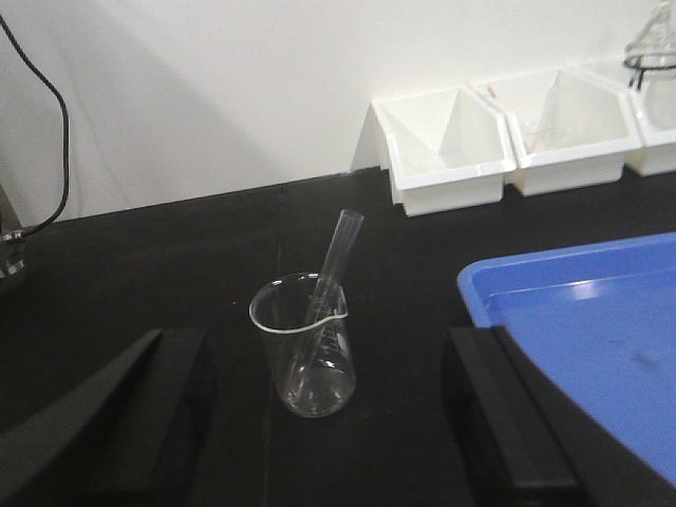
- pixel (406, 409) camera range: 42.8 centimeters
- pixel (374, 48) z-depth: 80.7 centimeters
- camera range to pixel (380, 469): 38.5 centimeters
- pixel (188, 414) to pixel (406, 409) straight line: 36.3 centimeters
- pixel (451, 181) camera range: 66.7 centimeters
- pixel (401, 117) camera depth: 84.9 centimeters
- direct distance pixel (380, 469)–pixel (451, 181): 38.8 centimeters
